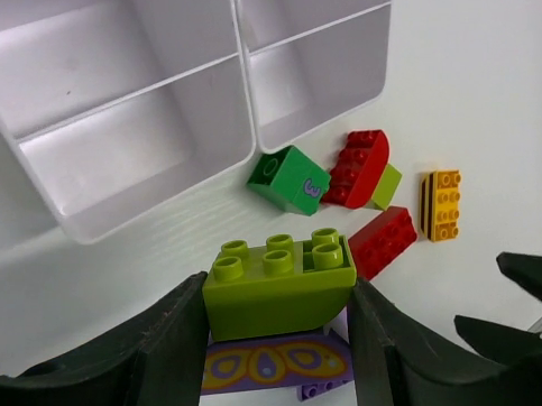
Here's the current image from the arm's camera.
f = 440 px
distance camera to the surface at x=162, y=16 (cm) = 22
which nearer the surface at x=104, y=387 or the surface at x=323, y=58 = surface at x=104, y=387
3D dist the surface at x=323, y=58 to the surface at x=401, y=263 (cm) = 19
